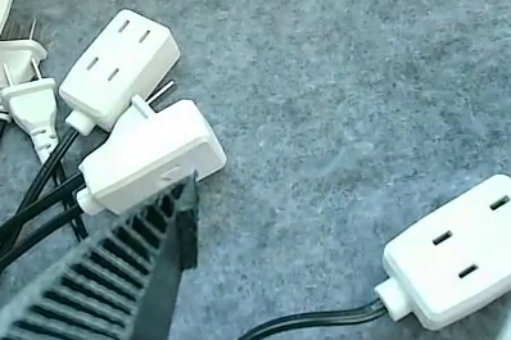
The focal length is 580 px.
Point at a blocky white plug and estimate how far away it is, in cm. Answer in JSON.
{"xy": [152, 150], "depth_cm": 21.8}
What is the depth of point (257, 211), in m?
0.238
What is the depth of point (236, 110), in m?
0.268
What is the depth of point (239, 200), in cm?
24.2
